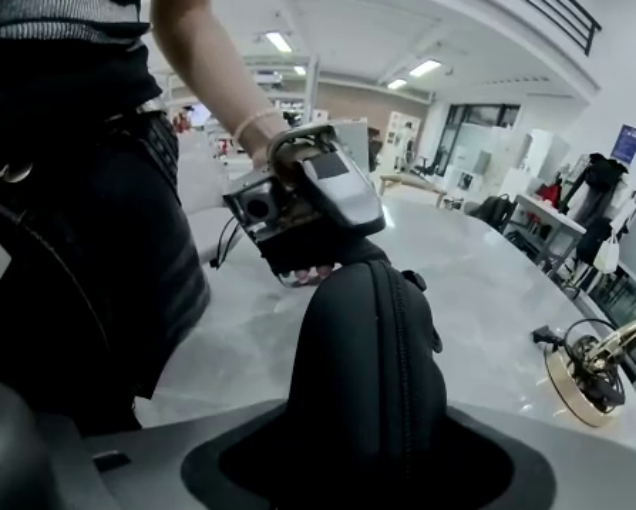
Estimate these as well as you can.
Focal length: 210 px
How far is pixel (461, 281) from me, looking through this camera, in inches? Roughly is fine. 11 in
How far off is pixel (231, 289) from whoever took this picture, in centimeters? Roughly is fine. 25 cm
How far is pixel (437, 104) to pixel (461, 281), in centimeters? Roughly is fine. 572 cm
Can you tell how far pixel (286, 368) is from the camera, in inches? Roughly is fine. 7 in
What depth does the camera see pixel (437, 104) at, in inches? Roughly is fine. 161 in
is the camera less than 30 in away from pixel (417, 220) yes
